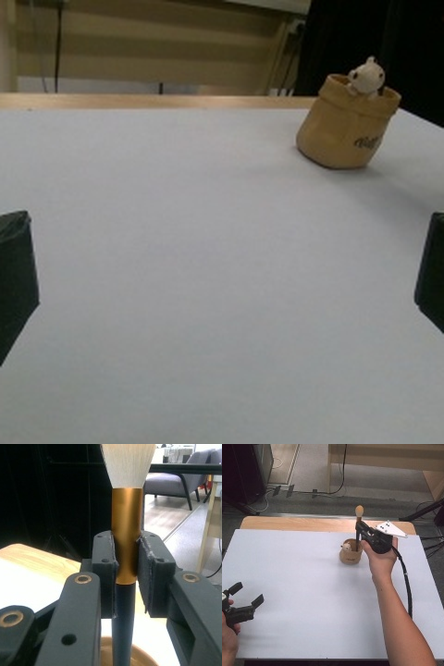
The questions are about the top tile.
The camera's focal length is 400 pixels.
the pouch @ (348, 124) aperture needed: 7.2 cm
